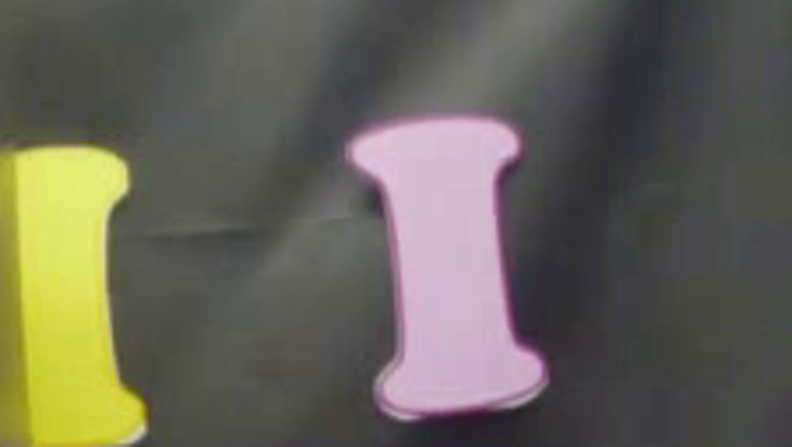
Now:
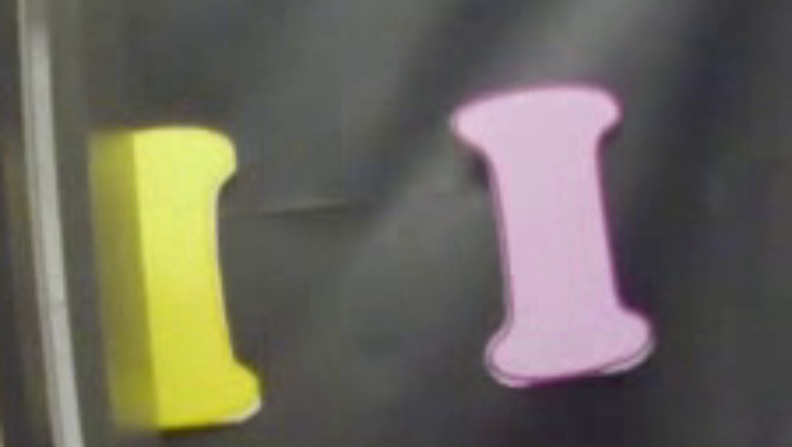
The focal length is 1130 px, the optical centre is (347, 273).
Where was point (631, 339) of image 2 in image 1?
[525, 375]
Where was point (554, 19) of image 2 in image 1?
[460, 48]
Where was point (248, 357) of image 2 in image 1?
[133, 382]
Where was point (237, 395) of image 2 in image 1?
[120, 421]
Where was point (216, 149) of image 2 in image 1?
[109, 170]
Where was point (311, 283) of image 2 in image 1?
[201, 309]
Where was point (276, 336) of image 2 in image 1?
[163, 361]
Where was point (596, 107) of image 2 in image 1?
[496, 139]
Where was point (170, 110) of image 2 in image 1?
[61, 129]
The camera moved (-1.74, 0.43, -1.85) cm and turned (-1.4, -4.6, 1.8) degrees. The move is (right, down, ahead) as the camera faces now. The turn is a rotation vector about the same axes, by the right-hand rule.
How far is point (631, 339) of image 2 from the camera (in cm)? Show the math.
Match in image 1: (525, 375)
Lens distortion: too large to triangulate
Estimated depth ≈ 101.4 cm
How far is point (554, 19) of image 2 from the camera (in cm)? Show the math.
Match in image 1: (460, 48)
Lens distortion: too large to triangulate
Estimated depth ≈ 103.9 cm
